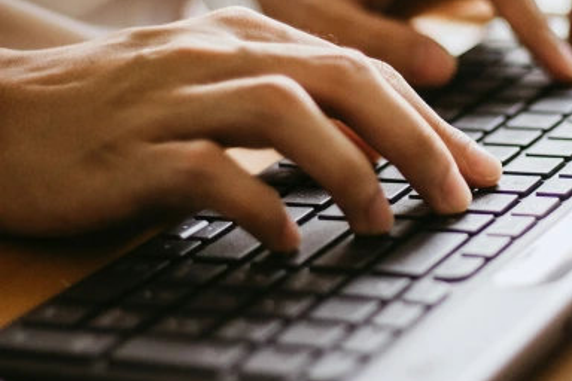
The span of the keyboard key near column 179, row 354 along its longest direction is 34 mm.
